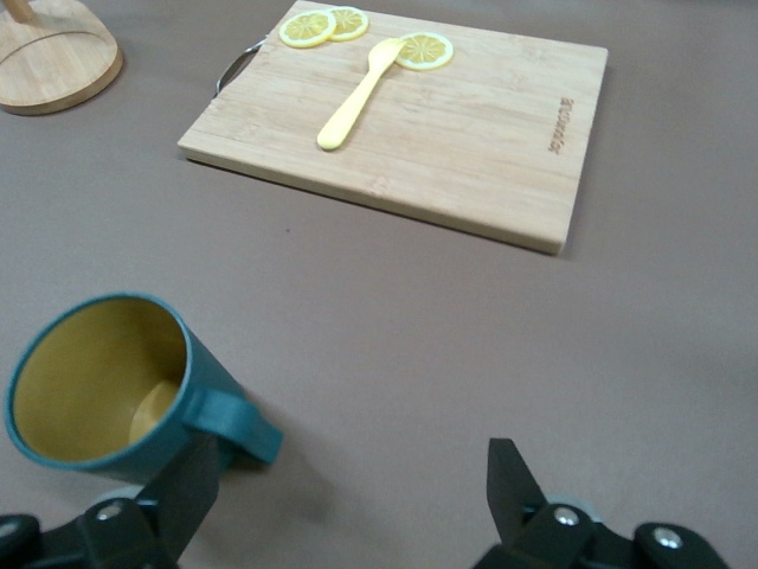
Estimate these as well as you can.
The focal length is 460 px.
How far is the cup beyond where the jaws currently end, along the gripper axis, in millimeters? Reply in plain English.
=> Something like 98 mm.
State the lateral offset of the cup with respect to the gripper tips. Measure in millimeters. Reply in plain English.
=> It's 146 mm left.
